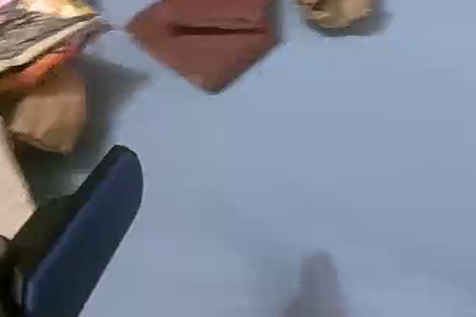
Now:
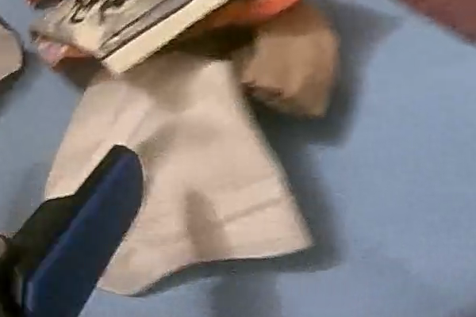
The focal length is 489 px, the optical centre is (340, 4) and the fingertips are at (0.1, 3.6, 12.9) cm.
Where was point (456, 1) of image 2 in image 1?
[191, 56]
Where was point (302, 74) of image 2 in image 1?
[48, 123]
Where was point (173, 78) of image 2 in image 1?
out of view
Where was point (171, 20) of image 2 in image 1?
out of view
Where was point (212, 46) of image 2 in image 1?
out of view
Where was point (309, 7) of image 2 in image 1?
[61, 74]
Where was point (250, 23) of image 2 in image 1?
[20, 89]
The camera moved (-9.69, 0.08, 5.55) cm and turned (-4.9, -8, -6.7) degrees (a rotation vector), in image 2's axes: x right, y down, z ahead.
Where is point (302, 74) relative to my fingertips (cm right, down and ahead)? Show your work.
Same point in image 1: (48, 123)
Lens distortion: too large to triangulate
Estimated depth ≈ 15.4 cm
Right of the camera = (x - centre x) * depth / focal length = (302 - 340) * 15.4 / 489 = -1.2 cm
Down from the camera = (y - centre y) * depth / focal length = (74 - 4) * 15.4 / 489 = 2.2 cm
From the fingertips = (right, down, depth) - fingertips = (-1.2, 2.2, 15.4) - (0.1, 3.6, 12.9) = (-1.3, -1.4, 2.5) cm
Would the fingertips close on that exact spot? no
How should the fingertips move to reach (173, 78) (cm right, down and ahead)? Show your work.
Same point in image 1: out of view, so can't triangulate
Estimated depth ≈ 14.0 cm
Right of the camera ≈ -5.0 cm
Down from the camera ≈ 2.2 cm
From the fingertips = (right, down, depth) - fingertips = (-5.0, 2.2, 14.0) - (0.1, 3.6, 12.9) = (-5.1, -1.4, 1.1) cm
Would the fingertips close on that exact spot? no
